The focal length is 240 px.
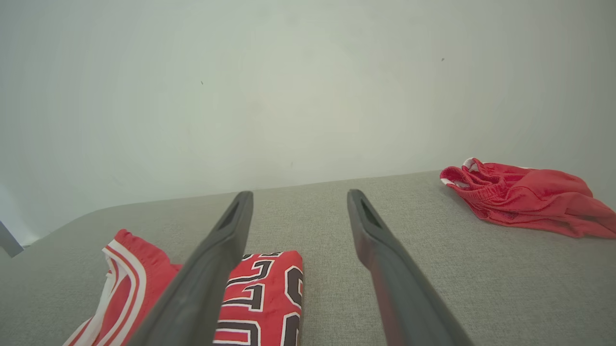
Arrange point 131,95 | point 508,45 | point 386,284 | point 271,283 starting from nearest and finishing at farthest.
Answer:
point 386,284
point 271,283
point 508,45
point 131,95

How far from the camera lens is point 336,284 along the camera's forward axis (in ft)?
0.81

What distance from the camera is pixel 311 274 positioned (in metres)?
0.26

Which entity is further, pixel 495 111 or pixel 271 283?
pixel 495 111

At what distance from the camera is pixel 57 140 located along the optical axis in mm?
723

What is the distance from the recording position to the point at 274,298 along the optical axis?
0.684ft

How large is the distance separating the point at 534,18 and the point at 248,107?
0.68 meters

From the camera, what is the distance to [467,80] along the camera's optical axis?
53.2cm

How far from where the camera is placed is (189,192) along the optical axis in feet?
2.42

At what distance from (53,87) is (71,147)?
183 mm

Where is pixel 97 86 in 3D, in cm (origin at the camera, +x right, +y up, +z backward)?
(-58.9, 28.9, -63.3)

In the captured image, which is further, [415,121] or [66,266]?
[415,121]

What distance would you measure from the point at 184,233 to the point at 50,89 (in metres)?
0.73

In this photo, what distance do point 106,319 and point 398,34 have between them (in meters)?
0.68

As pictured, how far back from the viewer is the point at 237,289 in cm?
21.9

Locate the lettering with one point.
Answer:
[260,298]

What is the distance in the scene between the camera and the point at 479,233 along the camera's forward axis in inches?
11.06

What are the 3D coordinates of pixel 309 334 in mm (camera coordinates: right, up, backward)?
(1, -129, -207)
